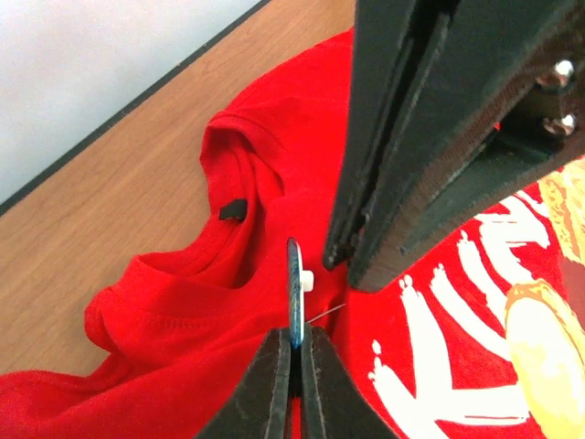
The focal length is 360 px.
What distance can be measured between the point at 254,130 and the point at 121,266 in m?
0.116

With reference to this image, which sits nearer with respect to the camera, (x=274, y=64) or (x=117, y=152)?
(x=117, y=152)

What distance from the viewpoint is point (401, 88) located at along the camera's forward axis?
77 mm

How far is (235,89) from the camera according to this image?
31.5cm

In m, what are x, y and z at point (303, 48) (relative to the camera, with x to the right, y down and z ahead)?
(0.014, -0.170, 0.352)

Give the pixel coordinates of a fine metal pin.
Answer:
(325, 314)

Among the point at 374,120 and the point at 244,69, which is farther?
the point at 244,69

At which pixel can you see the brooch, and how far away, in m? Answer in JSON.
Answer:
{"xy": [294, 291], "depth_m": 0.091}

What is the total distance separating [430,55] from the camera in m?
0.069

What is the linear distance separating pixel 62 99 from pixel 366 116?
0.283m

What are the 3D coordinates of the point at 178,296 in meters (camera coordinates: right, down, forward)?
(-0.048, 0.033, 0.156)

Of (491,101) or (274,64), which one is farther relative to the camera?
(274,64)

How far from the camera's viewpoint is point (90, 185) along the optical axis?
251mm

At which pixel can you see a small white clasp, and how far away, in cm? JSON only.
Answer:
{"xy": [308, 279], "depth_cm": 9.9}

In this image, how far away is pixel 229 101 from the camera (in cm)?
30.4

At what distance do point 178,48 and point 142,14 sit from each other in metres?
0.056

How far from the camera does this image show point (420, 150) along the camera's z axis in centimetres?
7.2

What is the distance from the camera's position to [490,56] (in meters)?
0.060

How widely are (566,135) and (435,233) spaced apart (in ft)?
0.126

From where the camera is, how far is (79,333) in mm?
186
